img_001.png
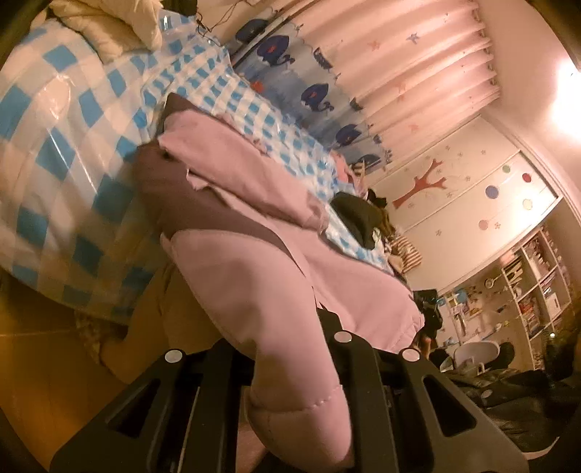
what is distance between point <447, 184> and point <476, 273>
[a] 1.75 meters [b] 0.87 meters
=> [b]
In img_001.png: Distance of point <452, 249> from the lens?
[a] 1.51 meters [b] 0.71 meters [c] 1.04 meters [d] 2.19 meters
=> [a]
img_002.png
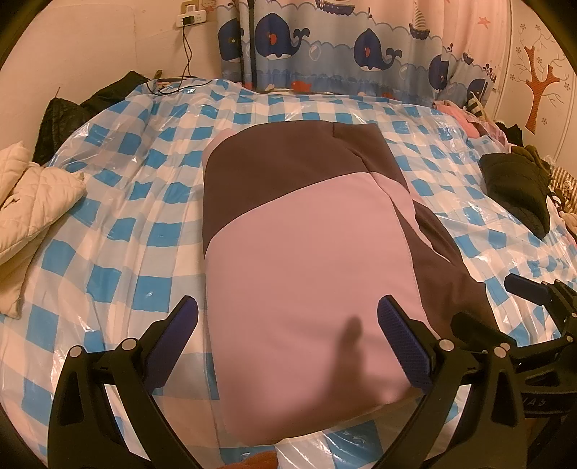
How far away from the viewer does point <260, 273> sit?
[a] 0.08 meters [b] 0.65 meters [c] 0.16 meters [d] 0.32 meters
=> [c]
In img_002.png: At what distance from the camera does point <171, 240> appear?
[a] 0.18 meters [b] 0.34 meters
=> [b]
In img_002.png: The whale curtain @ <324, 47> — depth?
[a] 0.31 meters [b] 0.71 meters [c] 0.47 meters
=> [b]
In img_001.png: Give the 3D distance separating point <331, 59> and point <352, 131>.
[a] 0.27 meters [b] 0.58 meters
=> [b]
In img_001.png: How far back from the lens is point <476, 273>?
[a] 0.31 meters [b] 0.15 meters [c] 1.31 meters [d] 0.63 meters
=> [c]
